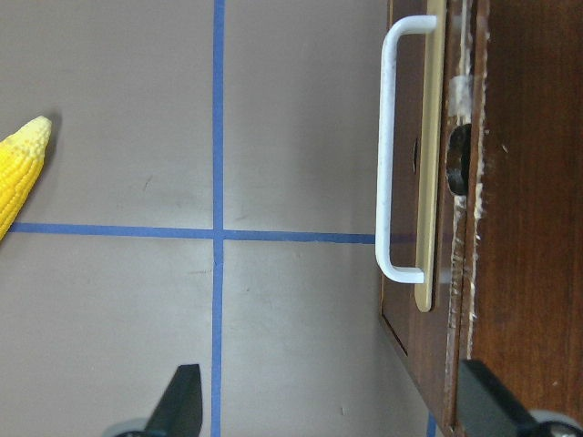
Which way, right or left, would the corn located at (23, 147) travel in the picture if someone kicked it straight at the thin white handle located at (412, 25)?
right
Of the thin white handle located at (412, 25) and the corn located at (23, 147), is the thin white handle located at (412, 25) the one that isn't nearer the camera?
no
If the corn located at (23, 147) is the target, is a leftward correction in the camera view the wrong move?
no
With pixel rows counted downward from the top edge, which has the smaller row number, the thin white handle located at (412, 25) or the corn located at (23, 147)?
the thin white handle
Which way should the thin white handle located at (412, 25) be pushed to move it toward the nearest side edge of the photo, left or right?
right
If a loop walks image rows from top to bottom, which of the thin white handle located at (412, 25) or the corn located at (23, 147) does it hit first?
the thin white handle
